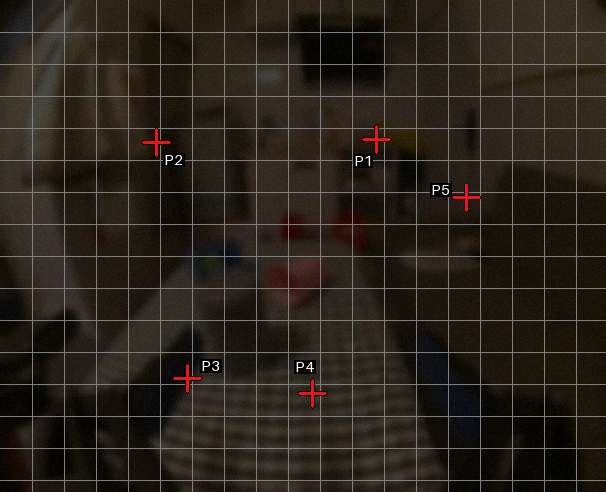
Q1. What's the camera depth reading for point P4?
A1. 0.22 metres

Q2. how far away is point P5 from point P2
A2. 2.20 metres

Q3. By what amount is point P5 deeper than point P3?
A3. 1.28 metres

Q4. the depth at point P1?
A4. 1.97 metres

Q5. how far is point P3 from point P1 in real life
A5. 2.21 metres

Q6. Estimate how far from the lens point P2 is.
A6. 1.58 metres

